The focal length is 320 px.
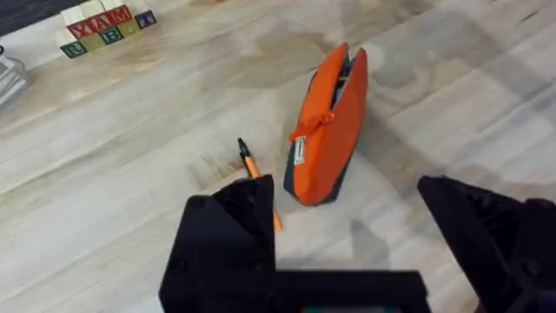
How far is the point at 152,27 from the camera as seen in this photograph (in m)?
0.538

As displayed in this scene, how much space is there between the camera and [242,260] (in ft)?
0.352

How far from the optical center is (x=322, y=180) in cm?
38.6

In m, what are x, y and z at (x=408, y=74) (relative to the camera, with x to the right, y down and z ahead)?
(0.217, -0.139, 0.516)

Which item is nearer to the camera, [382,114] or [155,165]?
[155,165]

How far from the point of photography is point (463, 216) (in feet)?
0.564

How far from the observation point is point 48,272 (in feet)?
1.314

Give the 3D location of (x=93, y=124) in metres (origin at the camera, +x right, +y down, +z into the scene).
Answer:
(-0.272, -0.052, 0.473)

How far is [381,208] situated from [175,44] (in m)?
0.415

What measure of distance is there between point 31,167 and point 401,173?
52.8 cm

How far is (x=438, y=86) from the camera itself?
51.0 cm

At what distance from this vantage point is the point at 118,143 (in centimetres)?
46.3

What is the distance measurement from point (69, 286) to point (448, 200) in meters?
0.438

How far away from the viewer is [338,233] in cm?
42.6

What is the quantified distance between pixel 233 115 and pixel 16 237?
0.331 metres

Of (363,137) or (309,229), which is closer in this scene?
(309,229)

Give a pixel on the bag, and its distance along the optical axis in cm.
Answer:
(329, 130), 37.4 cm

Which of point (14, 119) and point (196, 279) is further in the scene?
point (14, 119)

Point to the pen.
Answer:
[256, 175]
